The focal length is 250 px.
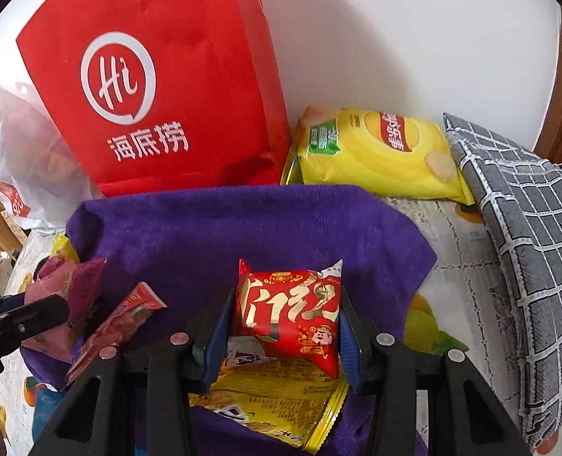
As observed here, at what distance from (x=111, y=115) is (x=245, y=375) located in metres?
0.22

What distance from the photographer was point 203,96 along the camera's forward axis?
0.15m

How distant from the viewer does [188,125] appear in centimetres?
16.5

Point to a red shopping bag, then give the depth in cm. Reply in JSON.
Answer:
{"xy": [165, 77], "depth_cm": 13.3}

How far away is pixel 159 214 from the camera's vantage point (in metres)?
0.23

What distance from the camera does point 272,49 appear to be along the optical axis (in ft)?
0.65

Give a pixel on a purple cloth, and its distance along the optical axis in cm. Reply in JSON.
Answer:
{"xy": [245, 229], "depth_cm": 21.1}

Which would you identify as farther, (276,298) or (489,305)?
(489,305)

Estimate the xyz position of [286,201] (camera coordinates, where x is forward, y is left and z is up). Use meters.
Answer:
(0.196, -0.004, 0.021)

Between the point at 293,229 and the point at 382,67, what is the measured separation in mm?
215

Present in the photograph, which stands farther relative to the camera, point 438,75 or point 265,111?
point 438,75

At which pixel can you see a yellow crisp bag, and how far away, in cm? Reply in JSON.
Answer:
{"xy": [373, 153], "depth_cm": 20.1}

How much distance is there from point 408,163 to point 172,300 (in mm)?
236

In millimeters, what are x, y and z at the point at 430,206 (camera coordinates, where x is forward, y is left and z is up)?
(205, -142, 21)

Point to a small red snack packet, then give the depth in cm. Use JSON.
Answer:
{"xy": [293, 305], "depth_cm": 9.6}

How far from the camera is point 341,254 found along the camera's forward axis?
0.563 ft

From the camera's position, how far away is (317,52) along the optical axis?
0.720 feet

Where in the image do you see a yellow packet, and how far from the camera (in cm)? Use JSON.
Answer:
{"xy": [277, 402], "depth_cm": 9.1}

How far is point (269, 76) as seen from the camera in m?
0.17

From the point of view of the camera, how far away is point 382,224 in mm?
163

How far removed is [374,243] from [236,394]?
0.409ft

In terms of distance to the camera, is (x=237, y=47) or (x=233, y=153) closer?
(x=237, y=47)
